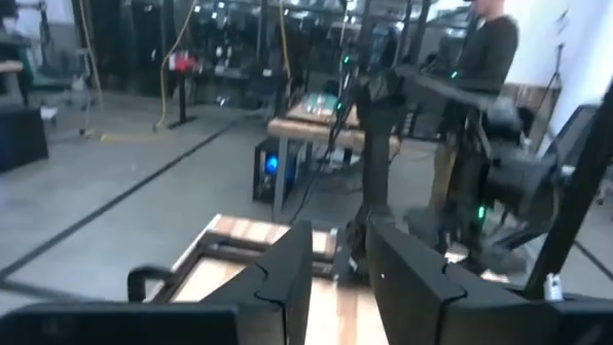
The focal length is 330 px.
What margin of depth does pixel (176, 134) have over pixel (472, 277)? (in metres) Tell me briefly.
Something like 4.5 m.
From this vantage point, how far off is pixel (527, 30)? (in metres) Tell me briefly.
That's 4.2 m.
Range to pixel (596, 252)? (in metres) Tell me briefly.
Its depth is about 2.6 m.
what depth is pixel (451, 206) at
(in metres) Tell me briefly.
0.5 m or so.
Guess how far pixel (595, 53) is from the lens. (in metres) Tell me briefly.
Maybe 3.9 m.
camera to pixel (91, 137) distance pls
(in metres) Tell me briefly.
I'd say 4.1 m.
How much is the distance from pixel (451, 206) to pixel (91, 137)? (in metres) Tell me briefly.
~4.7 m
